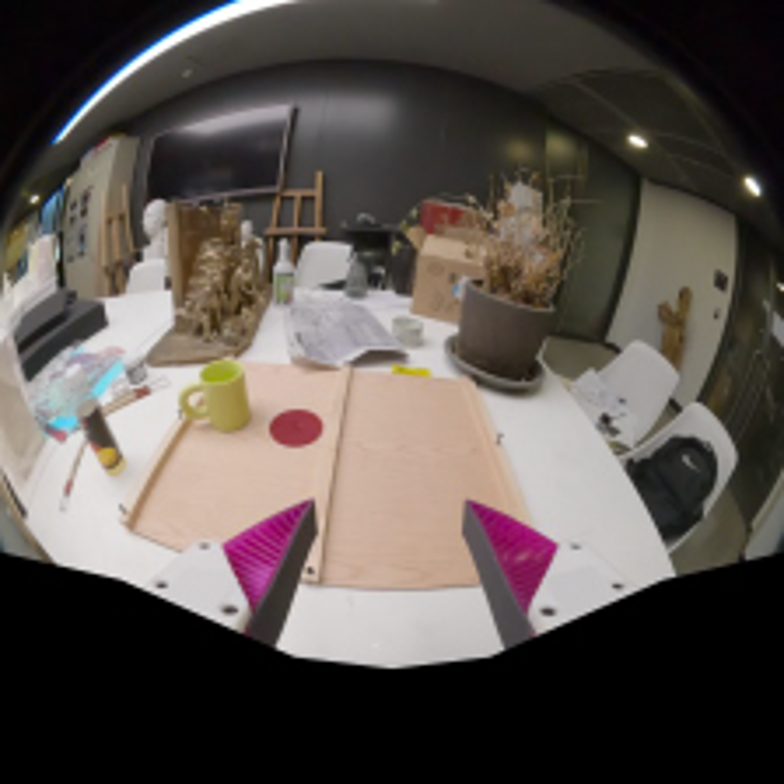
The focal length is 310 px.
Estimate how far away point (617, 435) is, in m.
0.993
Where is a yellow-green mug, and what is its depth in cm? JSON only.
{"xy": [222, 397], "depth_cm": 41.4}
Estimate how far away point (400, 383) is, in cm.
64.8
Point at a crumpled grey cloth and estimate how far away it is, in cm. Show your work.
Location: (351, 334)
Opposite edges: (288, 329), (386, 329)
Size in pixels = 386 - 288 = 98 px
True size ≈ 26.9 cm
Distance = focal length × true size / size in pixels = 310 × 26.9 / 98 = 85.1 cm
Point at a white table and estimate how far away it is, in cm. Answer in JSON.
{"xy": [386, 617], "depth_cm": 26.0}
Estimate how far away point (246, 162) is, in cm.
173.9
